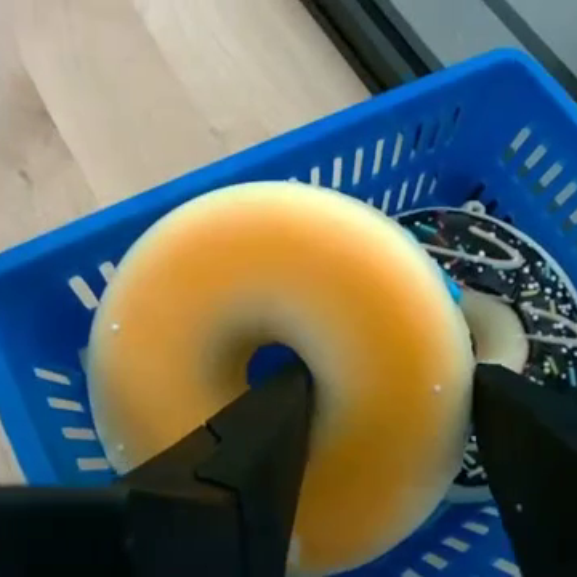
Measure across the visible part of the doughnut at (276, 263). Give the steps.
Physical size ≈ 7.8 cm
Edges: (118, 269), (460, 457)
Size in pixels = √((460 − 118)² + (457 − 269)²) = 390 px
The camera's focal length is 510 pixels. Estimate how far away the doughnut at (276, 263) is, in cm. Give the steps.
Depth = focal length × physical size ÷ size in pixels = 510 × 7.8 ÷ 390 = 10.2 cm
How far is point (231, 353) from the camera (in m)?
0.103
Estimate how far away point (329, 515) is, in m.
0.099
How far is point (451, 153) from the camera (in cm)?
16.3
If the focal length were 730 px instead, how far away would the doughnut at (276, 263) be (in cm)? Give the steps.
Depth = focal length × physical size ÷ size in pixels = 730 × 7.8 ÷ 390 = 14.6 cm
